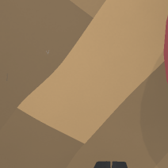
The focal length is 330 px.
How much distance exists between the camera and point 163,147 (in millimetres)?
152

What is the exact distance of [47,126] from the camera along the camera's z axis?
0.506ft

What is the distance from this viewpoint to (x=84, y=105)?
145 millimetres

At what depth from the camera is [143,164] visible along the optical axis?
160 millimetres

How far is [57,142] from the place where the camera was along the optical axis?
159mm

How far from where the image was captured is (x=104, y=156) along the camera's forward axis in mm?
160

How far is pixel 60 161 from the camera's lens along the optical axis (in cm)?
16.5

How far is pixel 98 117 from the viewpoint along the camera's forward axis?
0.15 meters

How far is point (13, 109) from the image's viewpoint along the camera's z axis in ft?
0.49
